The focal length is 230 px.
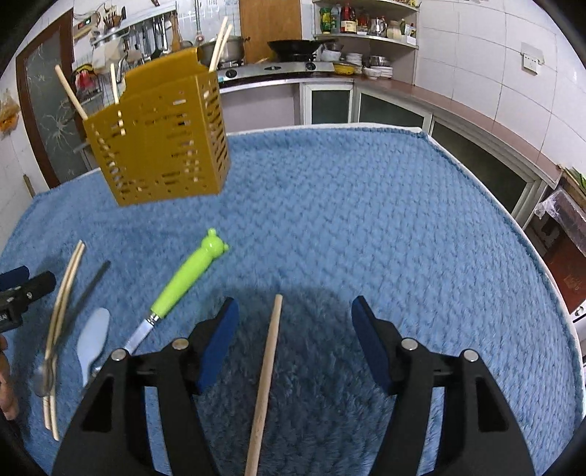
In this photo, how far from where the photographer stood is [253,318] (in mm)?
139

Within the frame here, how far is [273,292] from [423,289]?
0.113 meters

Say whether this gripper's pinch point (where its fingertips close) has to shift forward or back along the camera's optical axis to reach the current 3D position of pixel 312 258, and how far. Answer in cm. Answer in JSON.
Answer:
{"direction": "forward", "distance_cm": 4.3}

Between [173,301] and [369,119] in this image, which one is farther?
[369,119]

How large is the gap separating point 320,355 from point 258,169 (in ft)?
0.719

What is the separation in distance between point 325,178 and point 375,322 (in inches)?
7.53

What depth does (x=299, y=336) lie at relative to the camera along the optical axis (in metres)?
0.130

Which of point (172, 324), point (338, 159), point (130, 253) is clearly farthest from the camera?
point (338, 159)

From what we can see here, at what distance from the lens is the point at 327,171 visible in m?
0.259

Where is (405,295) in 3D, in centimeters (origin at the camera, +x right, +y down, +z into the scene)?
(8.1, 4.0, 14.6)

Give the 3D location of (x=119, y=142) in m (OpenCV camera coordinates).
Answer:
(-0.184, -0.103, 0.169)

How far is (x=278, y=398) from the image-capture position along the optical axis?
0.339 feet

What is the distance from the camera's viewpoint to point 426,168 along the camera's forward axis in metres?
0.274

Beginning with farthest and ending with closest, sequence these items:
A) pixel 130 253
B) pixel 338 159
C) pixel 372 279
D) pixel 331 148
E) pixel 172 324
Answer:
pixel 331 148 → pixel 338 159 → pixel 130 253 → pixel 372 279 → pixel 172 324

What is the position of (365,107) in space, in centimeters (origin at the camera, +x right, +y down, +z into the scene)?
(39.0, -71.2, 101.9)

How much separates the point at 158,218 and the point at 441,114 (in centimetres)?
93.3

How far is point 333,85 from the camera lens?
0.977 metres

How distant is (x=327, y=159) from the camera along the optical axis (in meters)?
0.280

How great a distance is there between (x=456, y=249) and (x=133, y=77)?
0.412m

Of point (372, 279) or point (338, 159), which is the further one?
point (338, 159)

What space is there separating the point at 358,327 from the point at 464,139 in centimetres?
87.3

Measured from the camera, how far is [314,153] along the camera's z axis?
289 millimetres

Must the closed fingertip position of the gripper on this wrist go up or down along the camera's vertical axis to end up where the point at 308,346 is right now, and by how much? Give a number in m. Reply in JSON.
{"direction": "down", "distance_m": 0.028}

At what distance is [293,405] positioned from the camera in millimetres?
101

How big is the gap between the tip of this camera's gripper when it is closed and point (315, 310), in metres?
0.021

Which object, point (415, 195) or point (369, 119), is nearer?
point (415, 195)

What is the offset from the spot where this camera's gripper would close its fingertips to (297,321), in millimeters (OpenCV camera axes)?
(2, 15, 8)
